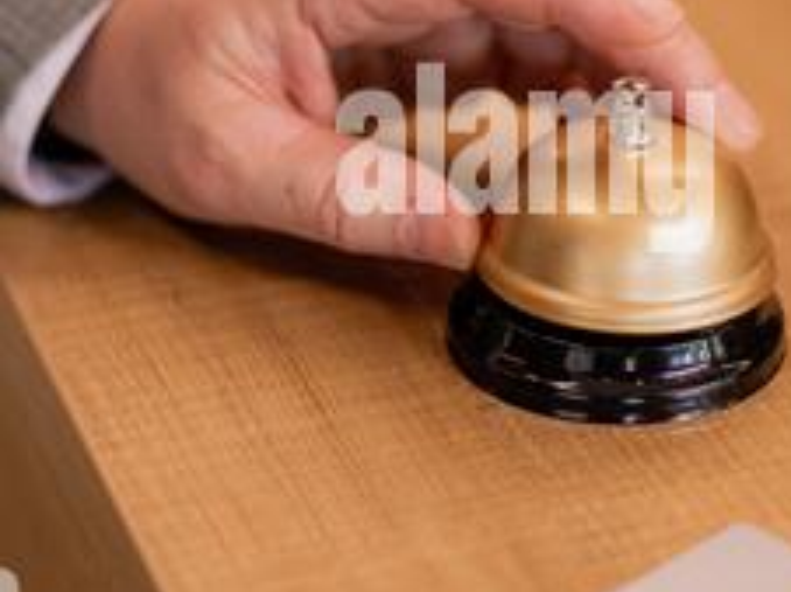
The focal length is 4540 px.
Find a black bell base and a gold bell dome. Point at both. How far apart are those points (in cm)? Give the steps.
Black bell base: pixel (610, 362), depth ≈ 99.6 cm
Gold bell dome: pixel (638, 236), depth ≈ 99.1 cm
Offset in the image plane ≈ 2.8 cm
Depth offset = 99.6 − 99.1 = 0.5 cm
Straight-line distance = √(offset in the image plane² + depth offset²) = √(2.8² + 0.5²) = 2.8 cm
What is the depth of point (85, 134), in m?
1.095
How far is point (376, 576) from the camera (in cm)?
95.1
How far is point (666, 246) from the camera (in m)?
0.993
